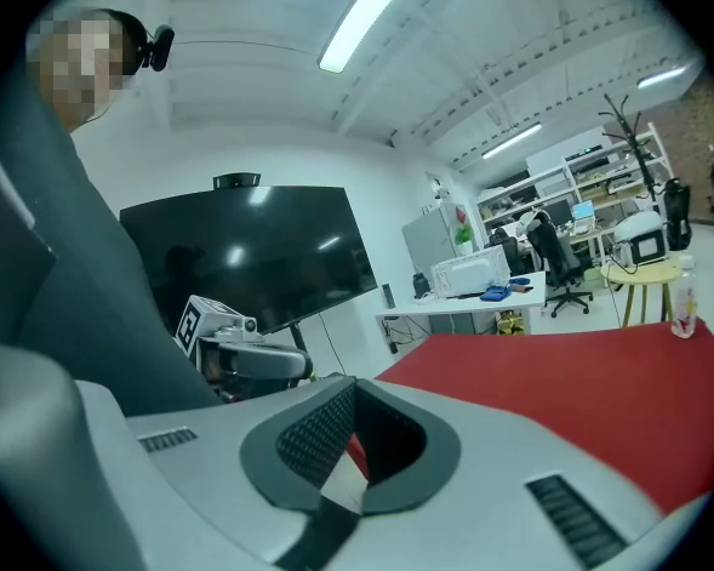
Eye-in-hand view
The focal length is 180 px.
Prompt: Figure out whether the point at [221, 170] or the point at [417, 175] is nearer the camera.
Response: the point at [221, 170]

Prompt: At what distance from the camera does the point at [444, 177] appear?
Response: 238 centimetres

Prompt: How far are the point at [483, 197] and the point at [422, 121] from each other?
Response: 238 centimetres

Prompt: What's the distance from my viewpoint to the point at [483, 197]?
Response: 337 centimetres

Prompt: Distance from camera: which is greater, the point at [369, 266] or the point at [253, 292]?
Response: the point at [369, 266]

